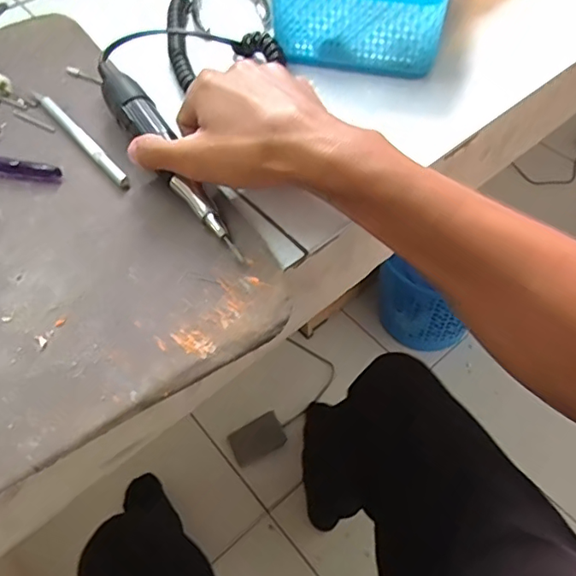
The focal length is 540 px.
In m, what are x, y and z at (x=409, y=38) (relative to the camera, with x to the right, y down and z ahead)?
(0.088, -0.179, 0.390)

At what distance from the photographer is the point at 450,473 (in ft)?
1.757

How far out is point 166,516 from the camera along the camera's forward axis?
2.994 ft

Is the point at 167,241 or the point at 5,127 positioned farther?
the point at 5,127

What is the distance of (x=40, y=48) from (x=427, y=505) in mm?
535

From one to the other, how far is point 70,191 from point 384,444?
1.330ft

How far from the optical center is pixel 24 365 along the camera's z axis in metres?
0.282

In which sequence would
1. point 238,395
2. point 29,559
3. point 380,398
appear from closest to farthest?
point 380,398, point 29,559, point 238,395

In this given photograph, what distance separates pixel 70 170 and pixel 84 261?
0.081 metres

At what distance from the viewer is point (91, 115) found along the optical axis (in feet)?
1.278

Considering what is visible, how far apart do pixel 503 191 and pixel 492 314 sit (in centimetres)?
121.2

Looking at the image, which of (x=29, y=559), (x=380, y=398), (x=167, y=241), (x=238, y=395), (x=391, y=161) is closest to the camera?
(x=391, y=161)

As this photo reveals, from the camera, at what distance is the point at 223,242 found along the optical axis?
32.1 cm

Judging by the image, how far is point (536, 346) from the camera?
275 mm

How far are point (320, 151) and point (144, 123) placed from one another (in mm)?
133

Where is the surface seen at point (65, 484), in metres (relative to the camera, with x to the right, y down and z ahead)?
(-0.126, 0.111, 0.307)

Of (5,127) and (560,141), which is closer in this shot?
(5,127)

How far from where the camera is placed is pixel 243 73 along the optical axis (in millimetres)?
330

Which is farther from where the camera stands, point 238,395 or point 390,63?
point 238,395

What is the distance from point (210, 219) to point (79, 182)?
0.329 ft

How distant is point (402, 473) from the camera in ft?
1.824

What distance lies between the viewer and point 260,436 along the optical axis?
3.350 ft

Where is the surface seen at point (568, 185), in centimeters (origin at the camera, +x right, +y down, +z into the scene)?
(71.8, -26.3, 138.6)
